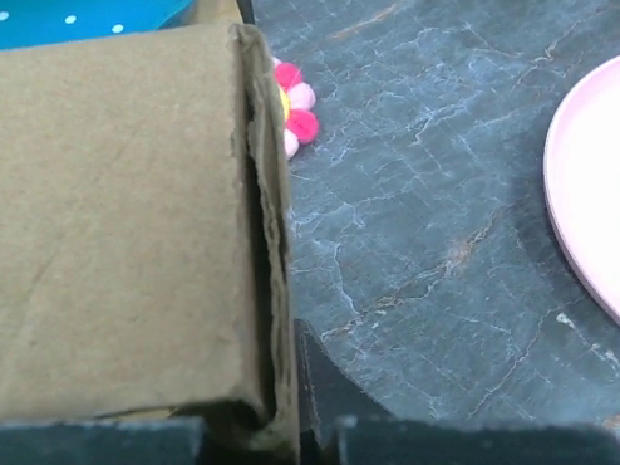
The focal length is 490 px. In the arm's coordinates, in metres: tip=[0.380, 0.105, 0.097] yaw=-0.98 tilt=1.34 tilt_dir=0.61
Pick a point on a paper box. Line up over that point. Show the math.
Paper box: pixel (92, 190)
Spot straight below the gripper: (286, 330)
Offset right in the image ≈ -0.022 m
Offset up in the image ≈ -0.007 m (measured parallel to the ground, though from here the point appears above the landing spot)
Image right, in the arm's axes = (cos(yaw), sin(yaw)) = (cos(-0.98), sin(-0.98)) = (0.557, -0.830)
Image up, in the arm's axes = (-sin(yaw), cos(yaw)) = (0.830, 0.557)
Move = offset right × image right + offset up × image up = -0.022 × (0.557, -0.830) + (-0.007) × (0.830, 0.557) = (-0.018, 0.014) m
New position = tip + move = (0.380, 0.105) + (-0.018, 0.014) = (0.362, 0.119) m
Length of the move = √((-0.018)² + 0.014²) = 0.023 m
Lined up before the move (within 0.02 m)? 0.023 ≥ 0.02, so no
